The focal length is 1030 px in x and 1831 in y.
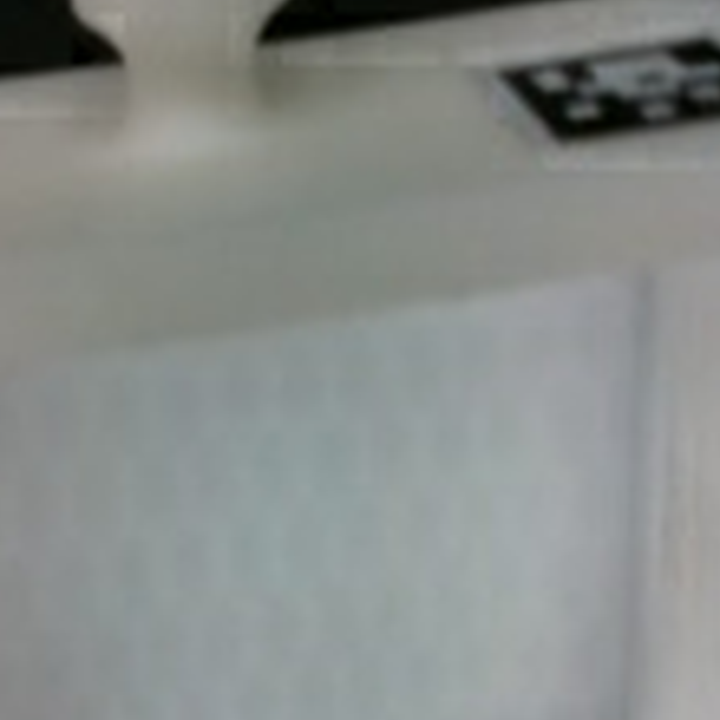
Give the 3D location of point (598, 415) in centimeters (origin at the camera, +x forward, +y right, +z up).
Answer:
(12.3, 2.8, -0.4)

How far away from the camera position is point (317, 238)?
7.2 centimetres

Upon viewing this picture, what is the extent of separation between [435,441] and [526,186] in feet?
0.158

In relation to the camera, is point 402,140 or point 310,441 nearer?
point 402,140

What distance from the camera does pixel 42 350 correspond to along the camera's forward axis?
7.1 centimetres

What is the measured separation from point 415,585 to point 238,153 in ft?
0.160

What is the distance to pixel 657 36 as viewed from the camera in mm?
103

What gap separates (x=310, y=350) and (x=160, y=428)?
0.018 m

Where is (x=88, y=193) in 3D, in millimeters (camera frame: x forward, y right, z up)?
(80, -21, 7)

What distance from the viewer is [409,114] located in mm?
90

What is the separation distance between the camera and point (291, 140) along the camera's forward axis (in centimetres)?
8.7

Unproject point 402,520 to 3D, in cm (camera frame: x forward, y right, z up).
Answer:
(12.2, 0.5, -1.1)

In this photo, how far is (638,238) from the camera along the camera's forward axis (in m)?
0.076

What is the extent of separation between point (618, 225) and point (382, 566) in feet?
0.174

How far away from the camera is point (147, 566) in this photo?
119 millimetres

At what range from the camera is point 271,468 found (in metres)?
0.119

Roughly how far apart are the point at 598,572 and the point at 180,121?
65 mm

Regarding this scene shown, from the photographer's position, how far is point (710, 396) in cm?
10.7

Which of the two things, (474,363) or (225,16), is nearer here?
(225,16)

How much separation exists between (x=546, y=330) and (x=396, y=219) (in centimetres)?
5.1

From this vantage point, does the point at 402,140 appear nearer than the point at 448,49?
Yes
